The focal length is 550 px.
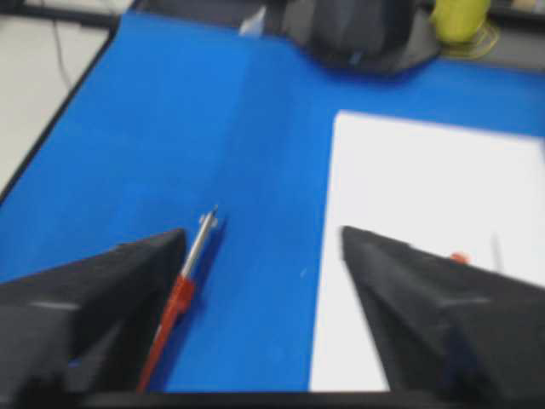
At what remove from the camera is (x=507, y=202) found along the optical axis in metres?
0.490

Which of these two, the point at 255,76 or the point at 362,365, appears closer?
the point at 362,365

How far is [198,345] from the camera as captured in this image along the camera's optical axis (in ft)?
1.283

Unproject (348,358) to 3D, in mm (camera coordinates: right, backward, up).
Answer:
(56, -388, -102)

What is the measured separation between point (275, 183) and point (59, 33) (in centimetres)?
36.9

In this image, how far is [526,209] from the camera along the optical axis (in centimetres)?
48.5

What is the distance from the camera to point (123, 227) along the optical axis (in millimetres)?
465

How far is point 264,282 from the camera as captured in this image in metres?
0.428

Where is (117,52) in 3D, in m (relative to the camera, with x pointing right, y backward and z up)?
(-0.178, -0.647, 0.187)

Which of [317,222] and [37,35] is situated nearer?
[317,222]

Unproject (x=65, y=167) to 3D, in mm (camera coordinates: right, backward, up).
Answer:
(-188, -511, 42)

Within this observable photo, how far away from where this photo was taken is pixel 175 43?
662 millimetres

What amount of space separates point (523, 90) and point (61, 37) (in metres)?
0.542

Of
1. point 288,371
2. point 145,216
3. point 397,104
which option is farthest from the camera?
point 397,104

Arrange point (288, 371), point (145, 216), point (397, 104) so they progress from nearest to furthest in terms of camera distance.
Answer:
point (288, 371)
point (145, 216)
point (397, 104)

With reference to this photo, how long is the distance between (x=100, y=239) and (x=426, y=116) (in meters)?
0.348

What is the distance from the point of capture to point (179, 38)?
2.198 feet

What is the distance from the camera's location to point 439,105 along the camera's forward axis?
59.7 centimetres

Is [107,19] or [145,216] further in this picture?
[107,19]

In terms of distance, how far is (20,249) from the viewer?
446 millimetres

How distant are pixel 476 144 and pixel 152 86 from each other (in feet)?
1.135

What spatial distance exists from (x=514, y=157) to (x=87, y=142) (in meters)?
0.417

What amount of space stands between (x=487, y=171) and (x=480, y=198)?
0.137 feet
